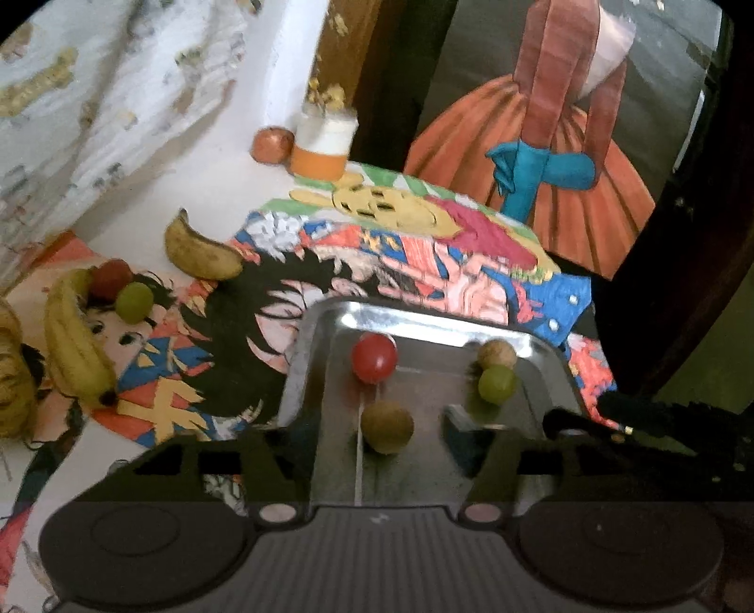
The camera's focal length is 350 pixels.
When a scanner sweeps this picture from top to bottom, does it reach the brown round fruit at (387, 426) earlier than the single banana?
no

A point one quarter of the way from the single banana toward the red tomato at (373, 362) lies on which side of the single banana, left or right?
right

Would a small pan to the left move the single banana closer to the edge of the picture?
no

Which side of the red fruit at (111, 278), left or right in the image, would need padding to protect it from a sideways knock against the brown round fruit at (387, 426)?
right

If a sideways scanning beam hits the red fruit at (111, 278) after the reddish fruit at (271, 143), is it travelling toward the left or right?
left

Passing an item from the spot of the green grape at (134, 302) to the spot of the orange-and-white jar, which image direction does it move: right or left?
right

